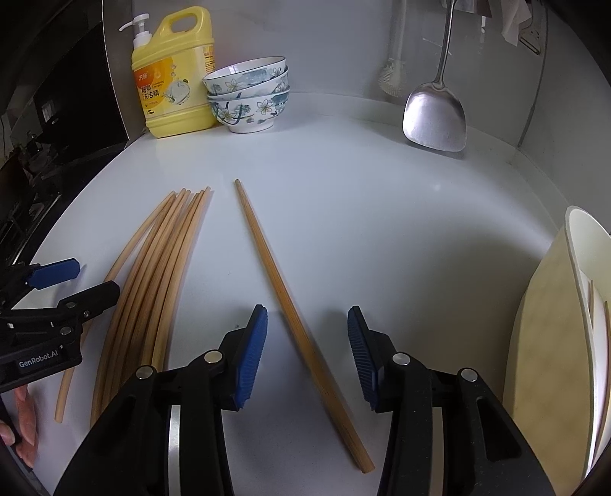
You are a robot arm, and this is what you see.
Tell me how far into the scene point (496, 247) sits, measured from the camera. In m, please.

Looks like 0.166m.

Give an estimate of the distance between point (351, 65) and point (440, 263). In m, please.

roughly 0.320m

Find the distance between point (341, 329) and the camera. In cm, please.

Depth: 12.6cm.

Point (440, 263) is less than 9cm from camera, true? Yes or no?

No.

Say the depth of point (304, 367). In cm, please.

About 11.3cm from the camera.

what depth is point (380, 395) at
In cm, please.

The depth is 6.2cm.

